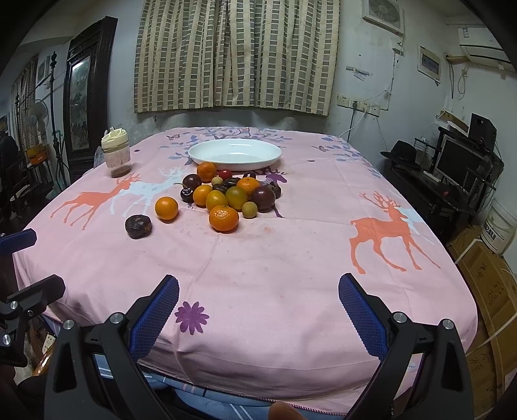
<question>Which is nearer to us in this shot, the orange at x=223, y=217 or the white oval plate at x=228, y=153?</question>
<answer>orange</answer>
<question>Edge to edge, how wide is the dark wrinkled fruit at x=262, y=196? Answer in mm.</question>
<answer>35</answer>
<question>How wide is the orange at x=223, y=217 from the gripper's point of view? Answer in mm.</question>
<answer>43</answer>
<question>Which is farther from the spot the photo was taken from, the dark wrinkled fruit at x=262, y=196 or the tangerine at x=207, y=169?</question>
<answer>tangerine</answer>
